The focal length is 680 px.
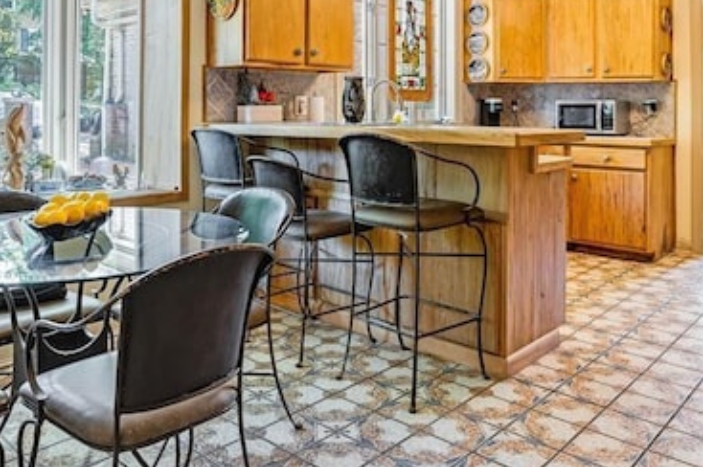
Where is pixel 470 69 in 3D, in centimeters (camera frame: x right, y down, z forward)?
(109, -151, 623)

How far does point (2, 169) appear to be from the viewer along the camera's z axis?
3.61m

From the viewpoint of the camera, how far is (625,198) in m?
5.46

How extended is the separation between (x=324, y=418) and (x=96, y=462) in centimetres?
82

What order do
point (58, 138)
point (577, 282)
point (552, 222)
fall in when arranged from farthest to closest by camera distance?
1. point (577, 282)
2. point (58, 138)
3. point (552, 222)

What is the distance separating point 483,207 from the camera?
309 centimetres

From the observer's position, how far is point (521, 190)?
120 inches

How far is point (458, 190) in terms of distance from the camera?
323cm

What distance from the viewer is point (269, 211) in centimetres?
246

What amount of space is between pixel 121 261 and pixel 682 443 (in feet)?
6.57

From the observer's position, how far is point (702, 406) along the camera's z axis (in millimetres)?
2761

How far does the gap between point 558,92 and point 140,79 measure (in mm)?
4019

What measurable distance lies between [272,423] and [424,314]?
1116 mm

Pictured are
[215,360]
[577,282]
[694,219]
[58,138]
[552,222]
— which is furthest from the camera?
[694,219]

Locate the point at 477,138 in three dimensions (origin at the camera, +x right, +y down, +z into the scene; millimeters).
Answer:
(520, -392, 2802)

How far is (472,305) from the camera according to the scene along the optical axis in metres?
3.23

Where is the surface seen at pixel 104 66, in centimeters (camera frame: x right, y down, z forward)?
(-148, -101, 405)

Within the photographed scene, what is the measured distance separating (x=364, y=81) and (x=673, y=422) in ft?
11.5

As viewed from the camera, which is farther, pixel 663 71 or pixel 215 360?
pixel 663 71

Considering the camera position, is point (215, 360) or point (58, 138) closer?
point (215, 360)

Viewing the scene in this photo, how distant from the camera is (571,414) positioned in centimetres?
269

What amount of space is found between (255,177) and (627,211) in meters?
3.37

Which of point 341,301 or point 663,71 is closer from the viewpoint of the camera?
point 341,301
